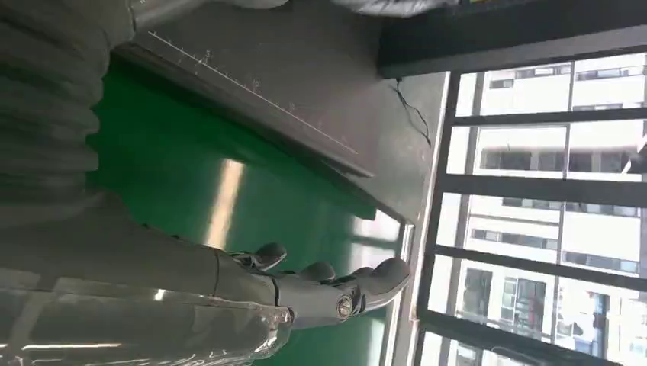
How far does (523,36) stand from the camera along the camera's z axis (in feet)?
1.19

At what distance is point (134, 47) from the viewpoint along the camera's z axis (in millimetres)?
209

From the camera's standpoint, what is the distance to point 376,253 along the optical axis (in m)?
0.68

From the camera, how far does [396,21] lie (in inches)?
18.15

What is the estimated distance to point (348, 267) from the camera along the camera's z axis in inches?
22.72

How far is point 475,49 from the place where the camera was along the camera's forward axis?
39.0cm
